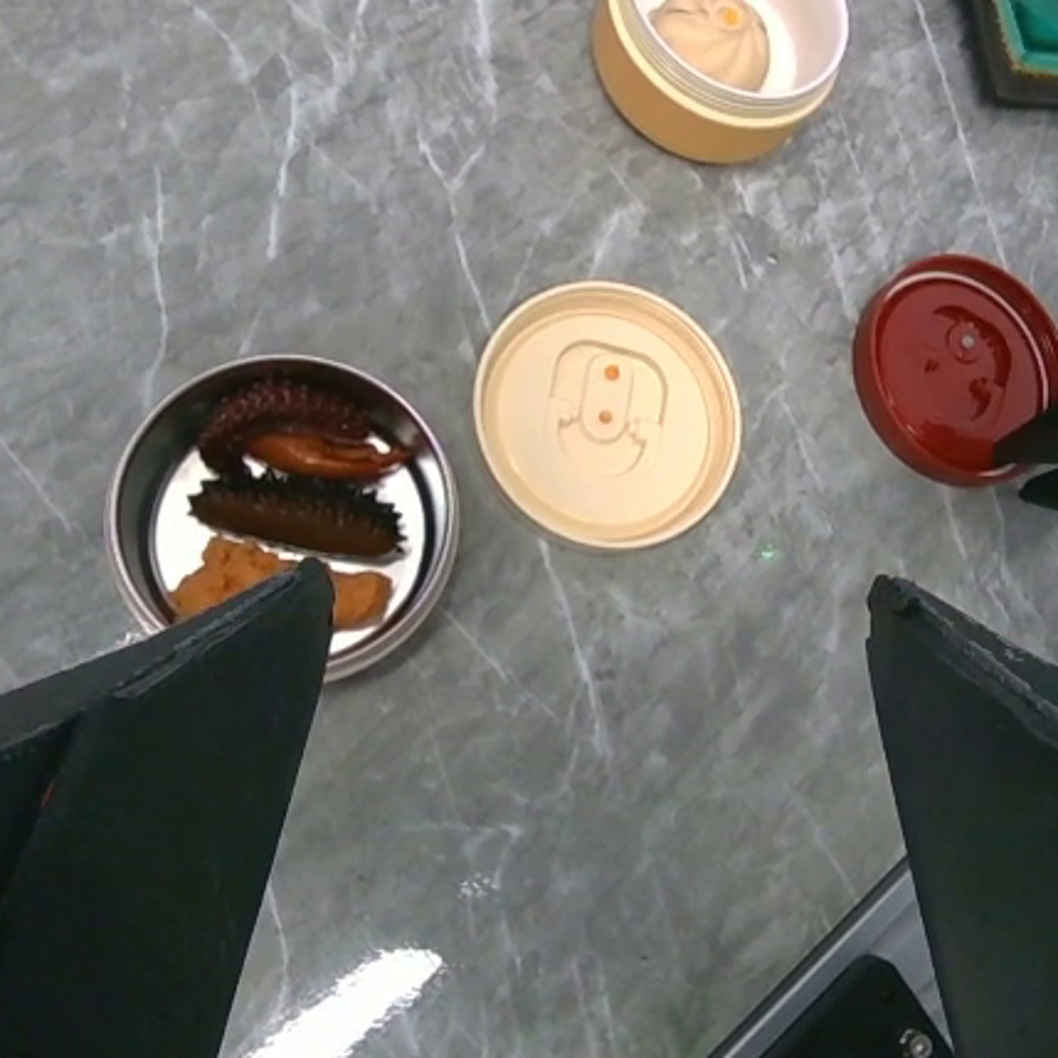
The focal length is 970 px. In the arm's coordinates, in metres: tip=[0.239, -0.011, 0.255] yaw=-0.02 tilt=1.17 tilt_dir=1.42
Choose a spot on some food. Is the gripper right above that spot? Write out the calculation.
Food: at (713, 28)
Where the gripper would land: (441, 685)
Offset right in the picture ≈ 0.098 m
Offset up in the picture ≈ 0.290 m
Picture right, in the arm's axes = (cos(yaw), sin(yaw)) = (cos(-0.02), sin(-0.02)) = (1.000, -0.020)
Picture up, in the arm's axes = (-sin(yaw), cos(yaw)) = (0.020, 1.000)
Move = offset right × picture right + offset up × picture up = 0.098 × (1.000, -0.020) + 0.290 × (0.020, 1.000) = (0.104, 0.288) m
New position = tip + move = (0.239, -0.011) + (0.104, 0.288) = (0.343, 0.277) m
Distance to move = √(0.104² + 0.288²) = 0.306 m
Lined up (within 0.02 m)? 0.306 ≥ 0.02, so no
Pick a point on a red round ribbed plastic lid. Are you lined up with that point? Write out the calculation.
Red round ribbed plastic lid: at (960, 351)
Where the gripper would land: (441, 685)
Offset right in the picture ≈ 0.248 m
Offset up in the picture ≈ 0.171 m
Picture right, in the arm's axes = (cos(yaw), sin(yaw)) = (cos(-0.02), sin(-0.02)) = (1.000, -0.020)
Picture up, in the arm's axes = (-sin(yaw), cos(yaw)) = (0.020, 1.000)
Move = offset right × picture right + offset up × picture up = 0.248 × (1.000, -0.020) + 0.171 × (0.020, 1.000) = (0.251, 0.166) m
New position = tip + move = (0.239, -0.011) + (0.251, 0.166) = (0.490, 0.155) m
Distance to move = √(0.251² + 0.166²) = 0.301 m
Lined up (within 0.02 m)? 0.301 ≥ 0.02, so no
